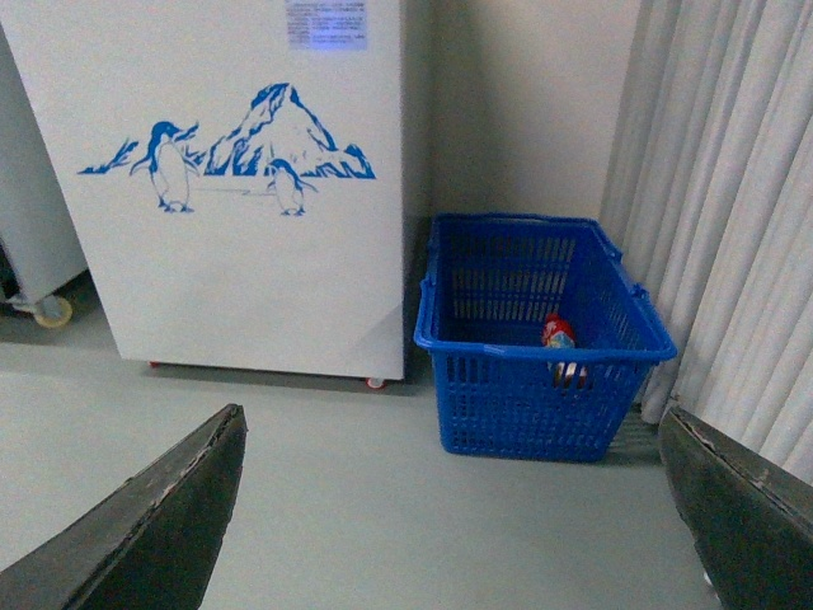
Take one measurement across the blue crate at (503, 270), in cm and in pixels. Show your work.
Physical size ≈ 33.3 cm
Opposite edges: (416, 332), (672, 343)
Size in pixels = sqrt((672 - 416)^2 + (343 - 332)^2) = 256 px
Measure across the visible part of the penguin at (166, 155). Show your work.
Physical size ≈ 12.1 cm
Opposite edges: (158, 204), (172, 125)
Size in pixels = sqrt((172 - 158)^2 + (204 - 125)^2) = 80 px
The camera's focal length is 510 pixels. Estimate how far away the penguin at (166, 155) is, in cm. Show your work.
Distance = focal length * physical size / size in pixels = 510 * 12.1 / 80 = 77.1 cm
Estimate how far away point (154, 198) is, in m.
0.75
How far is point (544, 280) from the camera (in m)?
1.06
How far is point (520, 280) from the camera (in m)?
1.07
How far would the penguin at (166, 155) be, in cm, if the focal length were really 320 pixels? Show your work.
Distance = focal length * physical size / size in pixels = 320 * 12.1 / 80 = 48.4 cm
